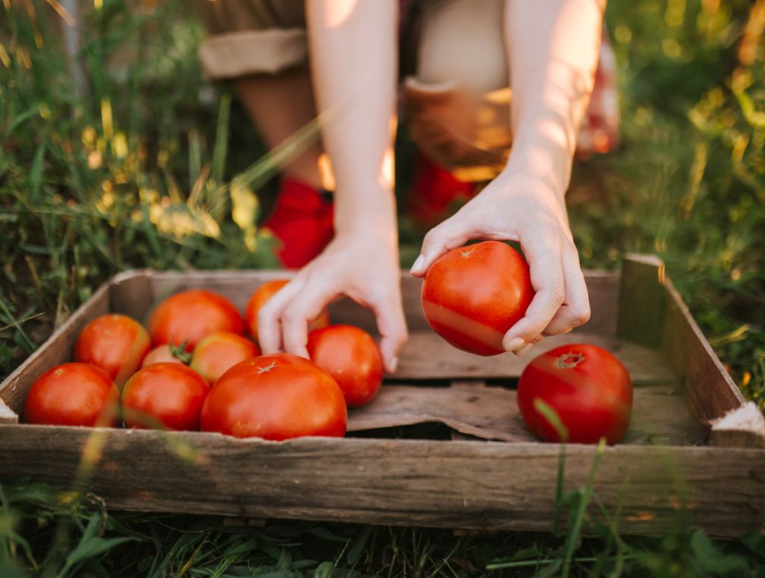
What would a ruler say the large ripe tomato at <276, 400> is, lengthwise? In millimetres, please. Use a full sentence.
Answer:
The estimate for the length of the large ripe tomato at <276, 400> is 92 millimetres.
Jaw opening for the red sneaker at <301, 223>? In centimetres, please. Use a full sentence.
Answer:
To fit around the red sneaker at <301, 223>, the fingers should spread 8.6 centimetres.
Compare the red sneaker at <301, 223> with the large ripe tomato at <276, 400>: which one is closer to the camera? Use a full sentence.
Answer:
When the red sneaker at <301, 223> and the large ripe tomato at <276, 400> are compared by distance to the camera, the closer is the large ripe tomato.
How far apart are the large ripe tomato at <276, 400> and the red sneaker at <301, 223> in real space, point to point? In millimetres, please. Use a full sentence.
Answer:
The Euclidean distance from the large ripe tomato at <276, 400> to the red sneaker at <301, 223> measures 377 millimetres.
